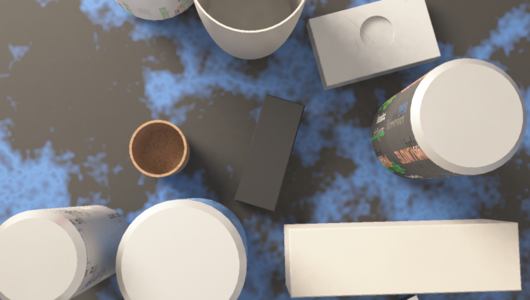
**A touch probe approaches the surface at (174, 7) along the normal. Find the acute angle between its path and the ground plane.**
roughly 0°

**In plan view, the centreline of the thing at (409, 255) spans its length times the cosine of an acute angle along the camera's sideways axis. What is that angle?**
roughly 1°

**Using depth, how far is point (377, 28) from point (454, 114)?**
roughly 13 centimetres

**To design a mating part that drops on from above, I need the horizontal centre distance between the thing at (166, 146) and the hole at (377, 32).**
roughly 18 centimetres

